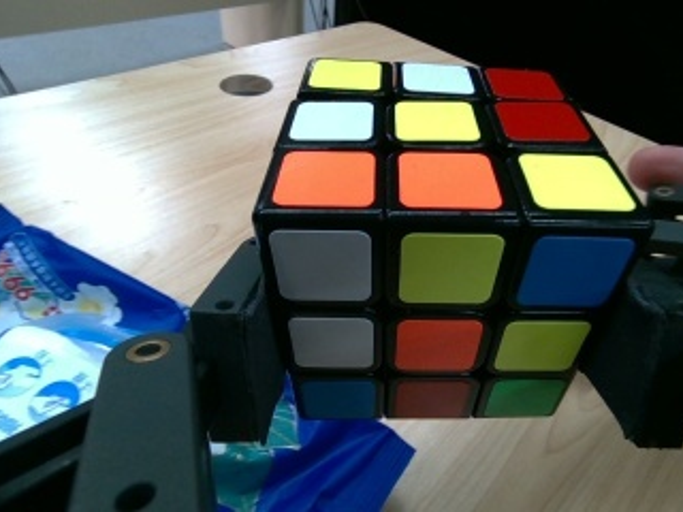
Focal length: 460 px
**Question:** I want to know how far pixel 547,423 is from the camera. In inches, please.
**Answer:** 8.2 in

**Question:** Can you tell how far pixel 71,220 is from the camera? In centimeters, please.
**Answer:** 29.6 cm

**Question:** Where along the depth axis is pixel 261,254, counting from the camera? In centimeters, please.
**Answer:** 7.5 cm

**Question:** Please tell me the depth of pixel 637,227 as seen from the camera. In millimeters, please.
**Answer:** 65 mm

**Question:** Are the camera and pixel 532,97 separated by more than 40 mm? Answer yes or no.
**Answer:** yes

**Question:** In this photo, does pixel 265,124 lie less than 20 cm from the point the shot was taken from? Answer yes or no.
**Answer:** no

